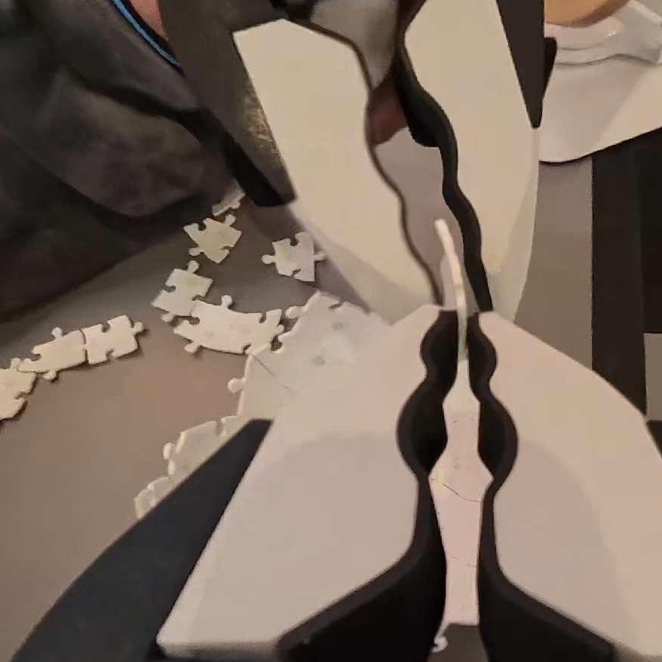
> Is the separation between the surface at (x=560, y=530) and the camera under 30 millimetres? Write 1 for yes and 0 for no.
0
> Is the separation between the surface at (x=87, y=361) and the camera under 600 millimetres? Write 1 for yes and 0 for no.
1
> Is the separation between the surface at (x=580, y=131) and the camera under 170 millimetres? Write 1 for yes and 0 for no.
0
> Is the separation between the surface at (x=406, y=597) and the camera under 100 millimetres? Write 1 for yes and 0 for no.
1
> Is the separation between the surface at (x=201, y=406) and the camera under 100 millimetres? Write 1 for yes and 0 for no.
0
> Is the separation between the surface at (x=332, y=513) and the camera under 200 millimetres? Write 1 for yes and 0 for no.
1
